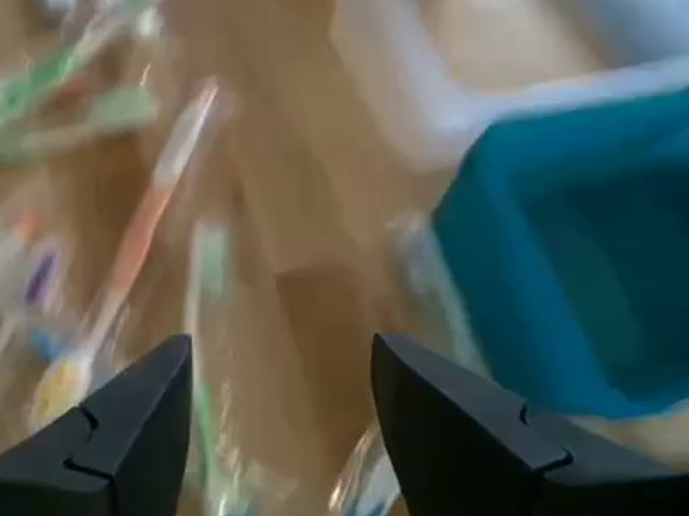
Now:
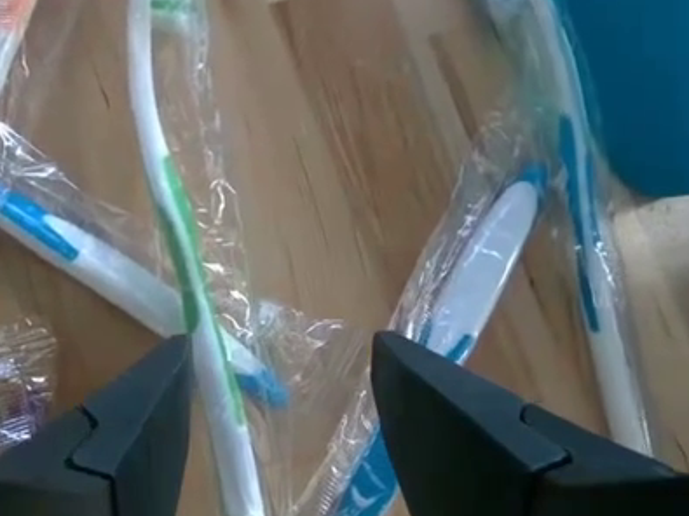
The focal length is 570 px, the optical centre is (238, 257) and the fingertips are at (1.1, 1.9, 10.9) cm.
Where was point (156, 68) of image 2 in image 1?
[200, 315]
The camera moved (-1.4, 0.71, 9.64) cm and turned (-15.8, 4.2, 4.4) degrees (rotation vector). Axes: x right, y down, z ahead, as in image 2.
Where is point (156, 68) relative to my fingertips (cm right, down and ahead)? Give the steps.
Same point in image 1: (200, 315)
Lens distortion: small
Corrected for the turn = (200, 315) rotated by (15.8, -4.2, -4.4) degrees = (155, 161)
Disparity in y = 161 - 68 = 93 px
Pixels from centre = 161 - 257 = -96 px
Depth = (focal length * move down - pixels from centre * move ahead) / disparity = (570 * 0.71 - (-96) * 9.64) / 93 = (404.7 - (-925.44)) / 93 = 1330.14 / 93 = 14.3 cm
Right of the camera = (x - centre x) * depth / focal length = (156 - 238) * 14.3 / 570 = -2.1 cm
Down from the camera = (y - centre y) * depth / focal length = (68 - 257) * 14.3 / 570 = -4.7 cm
Offset = (right, down, depth) - fingertips = (-2.1, -4.7, 14.3) - (1.1, 1.9, 10.9) = (-3.2, -6.6, 3.4) cm
Is that point where the fingertips would close? no
